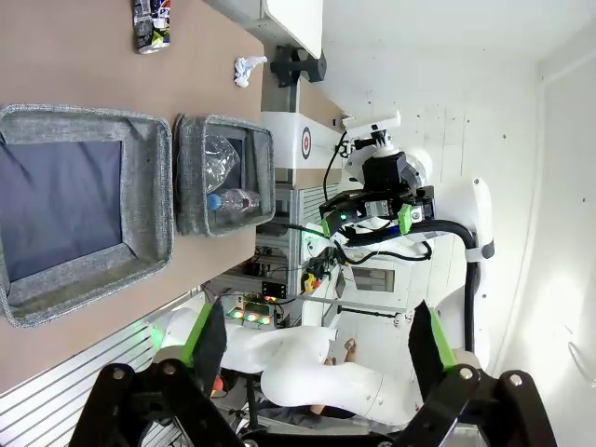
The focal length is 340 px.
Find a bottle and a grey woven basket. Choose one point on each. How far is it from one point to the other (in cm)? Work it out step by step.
Bottle: pixel (226, 200), depth ≈ 69.7 cm
Grey woven basket: pixel (33, 300), depth ≈ 31.3 cm
Gap in the image plane ≈ 22.2 cm
Depth gap = 69.7 - 31.3 = 38.4 cm
Total distance = √(gap in the image plane² + depth gap²) = √(22.2² + 38.4²) = 44.4 cm
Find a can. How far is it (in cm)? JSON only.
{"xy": [150, 39], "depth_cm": 41.7}
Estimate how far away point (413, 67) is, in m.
3.066
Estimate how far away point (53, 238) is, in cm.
34.8
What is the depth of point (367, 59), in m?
3.216
